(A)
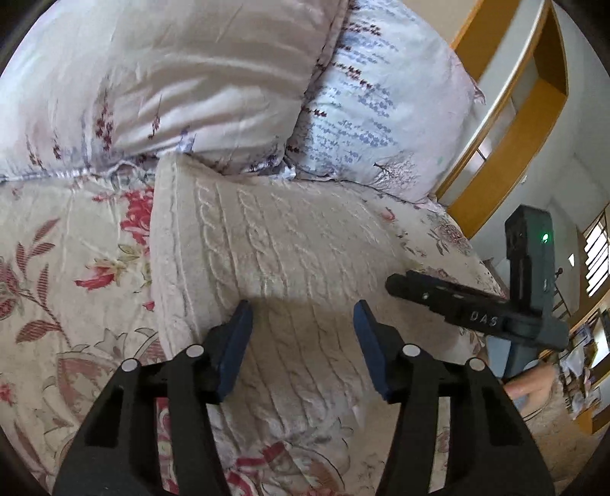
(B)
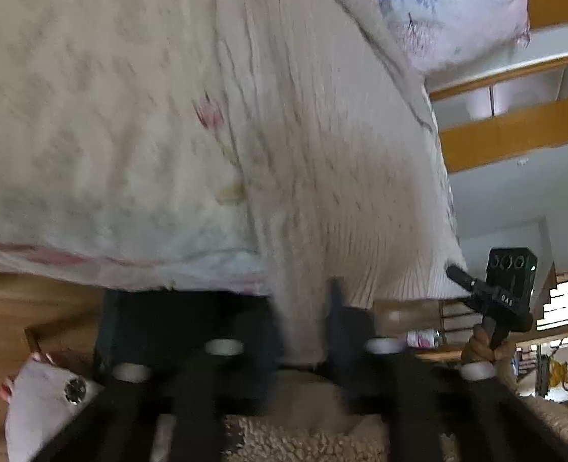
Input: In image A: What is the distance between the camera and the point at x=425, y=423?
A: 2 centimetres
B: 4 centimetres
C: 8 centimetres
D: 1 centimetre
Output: B
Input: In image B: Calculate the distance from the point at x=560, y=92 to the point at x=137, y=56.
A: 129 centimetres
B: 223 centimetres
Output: B
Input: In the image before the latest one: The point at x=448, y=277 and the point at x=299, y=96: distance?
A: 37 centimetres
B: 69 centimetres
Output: A
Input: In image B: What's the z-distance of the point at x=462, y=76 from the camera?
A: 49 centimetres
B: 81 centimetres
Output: B
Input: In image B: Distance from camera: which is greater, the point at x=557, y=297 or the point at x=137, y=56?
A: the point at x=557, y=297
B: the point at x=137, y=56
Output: A
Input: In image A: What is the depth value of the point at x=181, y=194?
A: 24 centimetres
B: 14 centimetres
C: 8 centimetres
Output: B
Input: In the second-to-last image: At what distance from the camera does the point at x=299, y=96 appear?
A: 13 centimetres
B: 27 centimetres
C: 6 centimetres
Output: B
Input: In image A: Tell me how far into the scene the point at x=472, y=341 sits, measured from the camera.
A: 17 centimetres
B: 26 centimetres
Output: B
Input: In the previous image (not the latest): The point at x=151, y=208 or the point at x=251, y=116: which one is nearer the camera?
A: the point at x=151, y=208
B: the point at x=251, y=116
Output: A
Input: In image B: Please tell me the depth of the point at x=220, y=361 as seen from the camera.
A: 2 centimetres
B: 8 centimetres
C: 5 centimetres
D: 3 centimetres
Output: B
